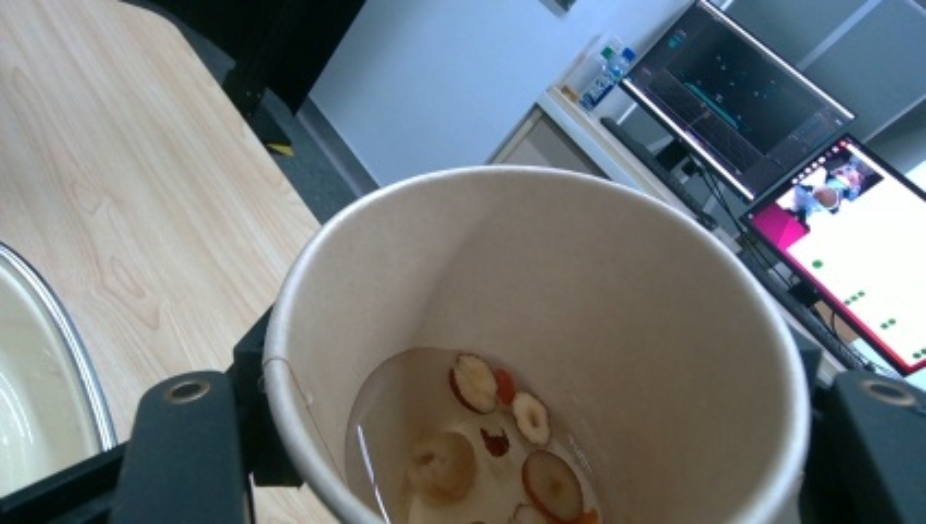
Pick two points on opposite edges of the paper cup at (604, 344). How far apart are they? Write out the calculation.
True size: about 7.7 cm
Endpoints: (265, 344), (793, 344)
Size in pixels = 793 - 265 = 528 px
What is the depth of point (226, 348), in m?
0.32
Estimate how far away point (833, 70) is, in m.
1.63
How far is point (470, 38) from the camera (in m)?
1.48
